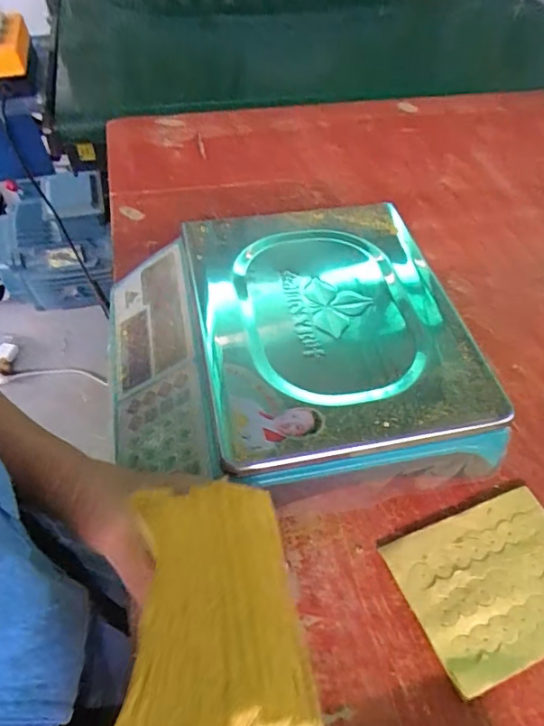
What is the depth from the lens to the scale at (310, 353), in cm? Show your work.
Edges: (112, 403), (513, 406)
Real size across the line of sight ~ 38.0 cm
Size in pixels = sqrt((513 - 112)**2 + (406 - 403)**2) = 401 px
Focal length ~ 520 px
Depth = focal length * real size / size in pixels = 520 * 38.0 / 401 = 49.3 cm
